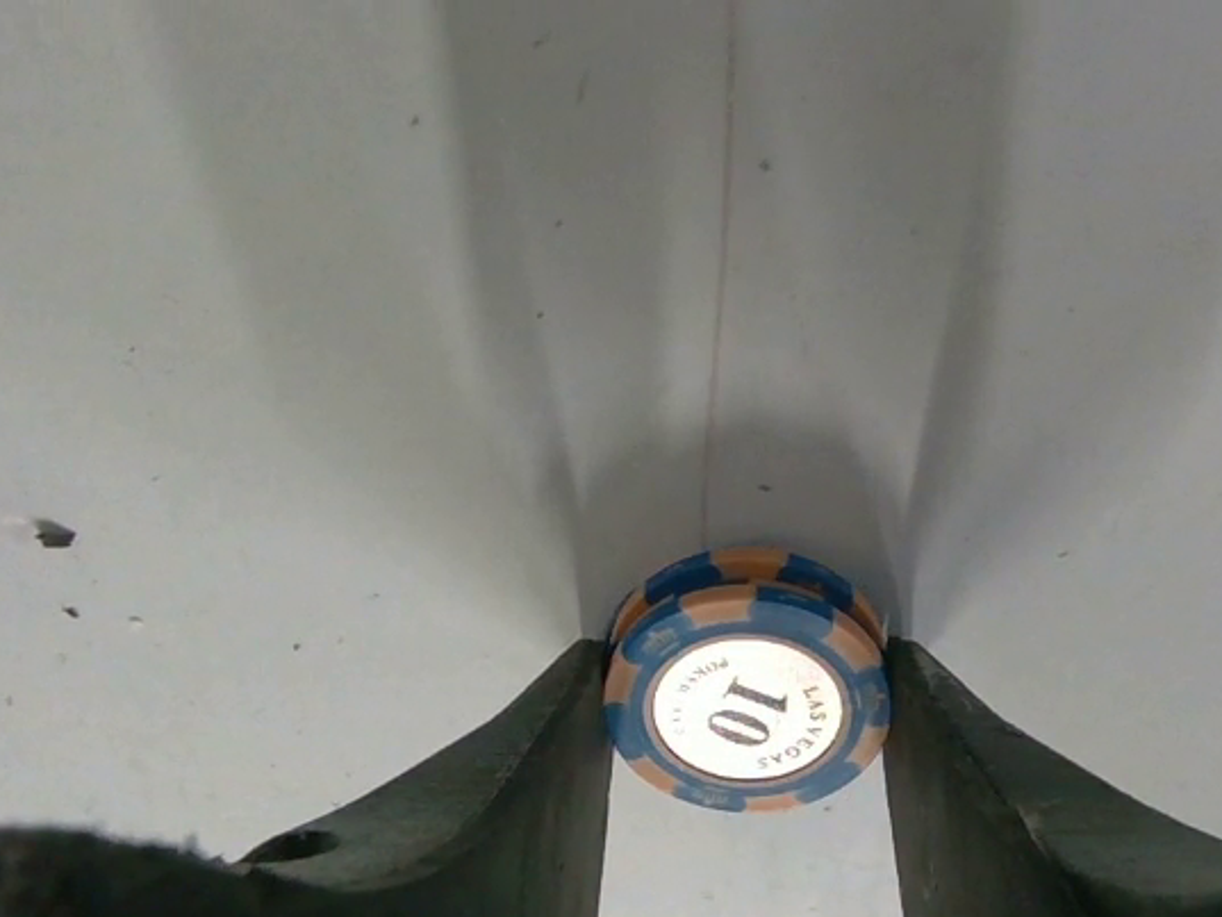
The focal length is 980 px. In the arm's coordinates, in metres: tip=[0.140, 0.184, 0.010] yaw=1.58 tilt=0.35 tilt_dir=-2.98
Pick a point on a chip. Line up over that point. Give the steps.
Chip: pixel (742, 672)
Going straight down, the gripper lands at: (751, 662)
Gap right in the picture ≈ -0.001 m
Gap up in the picture ≈ 0.009 m
Picture right, in the arm's axes = (cos(yaw), sin(yaw)) = (cos(1.58), sin(1.58)) = (-0.009, 1.000)
Picture up, in the arm's axes = (-sin(yaw), cos(yaw)) = (-1.000, -0.009)
Move = gap right × picture right + gap up × picture up = -0.001 × (-0.009, 1.000) + 0.009 × (-1.000, -0.009) = (-0.009, -0.001) m
Goal = tip + move = (0.140, 0.184) + (-0.009, -0.001) = (0.131, 0.183) m
Length of the move = √((-0.009)² + (-0.001)²) = 0.009 m
Lined up already (within 0.02 m)? 0.009 < 0.02, so yes
